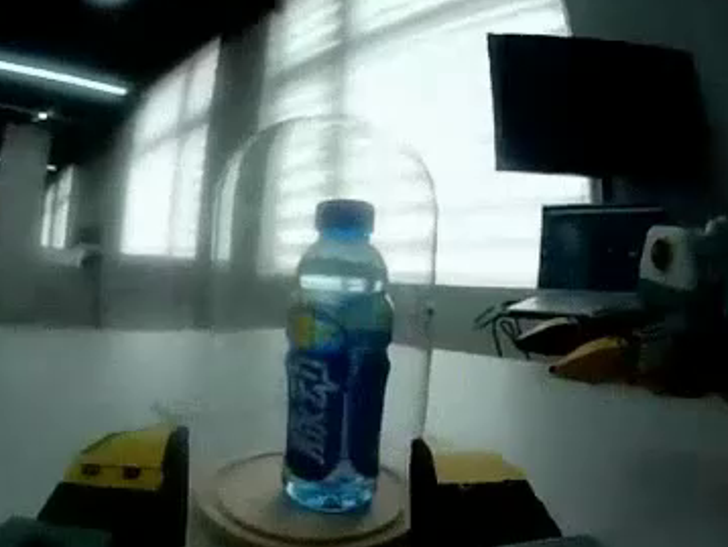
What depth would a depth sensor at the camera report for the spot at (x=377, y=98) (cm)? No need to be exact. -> about 193 cm
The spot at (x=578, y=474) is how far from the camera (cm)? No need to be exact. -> about 34 cm
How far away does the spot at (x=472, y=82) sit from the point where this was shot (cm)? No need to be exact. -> about 160 cm
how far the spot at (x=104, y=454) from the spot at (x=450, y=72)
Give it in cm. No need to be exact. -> about 188 cm
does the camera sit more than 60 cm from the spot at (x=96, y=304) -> yes
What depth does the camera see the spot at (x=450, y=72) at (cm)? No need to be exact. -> about 167 cm
